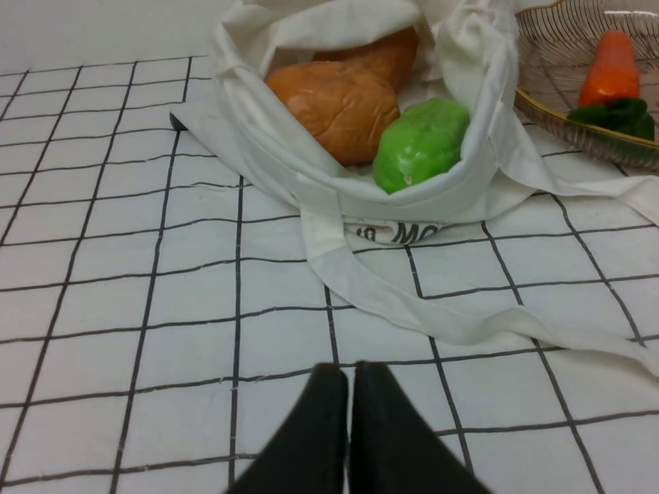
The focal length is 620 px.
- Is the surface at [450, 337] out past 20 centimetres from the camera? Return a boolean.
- True
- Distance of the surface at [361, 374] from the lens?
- The surface at [361, 374] sits about 11.0 centimetres away.
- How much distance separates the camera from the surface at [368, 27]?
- The depth is 40.0 centimetres.
